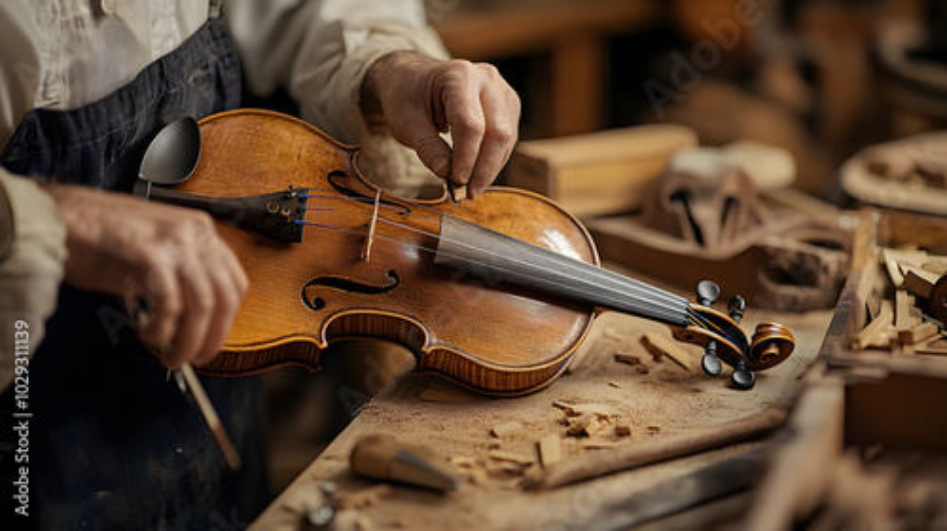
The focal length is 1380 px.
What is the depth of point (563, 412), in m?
0.954
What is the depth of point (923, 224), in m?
1.185
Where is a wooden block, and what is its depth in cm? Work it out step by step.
Location: (597, 165)
Opposite edges: (508, 181), (696, 145)
Size in pixels = sqrt((696 - 508)^2 + (181 - 145)^2) = 191 px
True size: about 19.0 cm
Distance = focal length * true size / size in pixels = 1380 * 19.0 / 191 = 137.3 cm
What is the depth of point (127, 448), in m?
1.033
